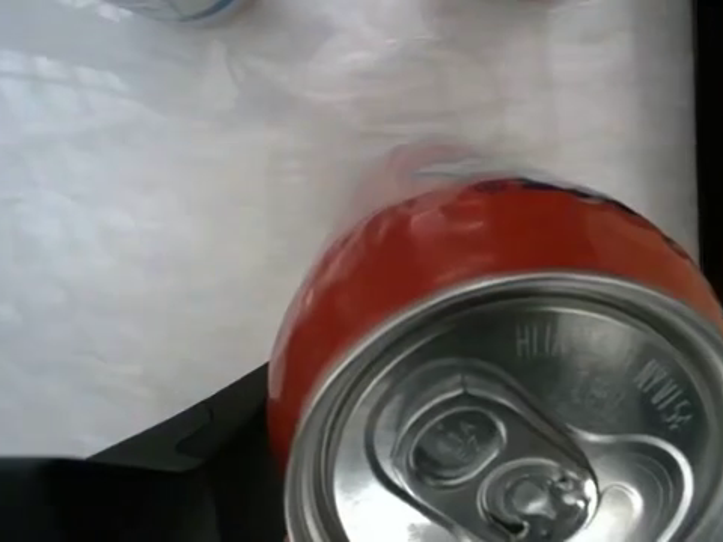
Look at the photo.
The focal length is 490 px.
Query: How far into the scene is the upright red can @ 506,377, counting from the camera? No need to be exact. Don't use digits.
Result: six centimetres
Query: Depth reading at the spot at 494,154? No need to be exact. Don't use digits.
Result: sixteen centimetres
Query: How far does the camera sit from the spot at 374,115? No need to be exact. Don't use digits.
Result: sixteen centimetres
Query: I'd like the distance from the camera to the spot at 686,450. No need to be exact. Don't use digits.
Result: six centimetres
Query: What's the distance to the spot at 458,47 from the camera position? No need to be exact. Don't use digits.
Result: fifteen centimetres
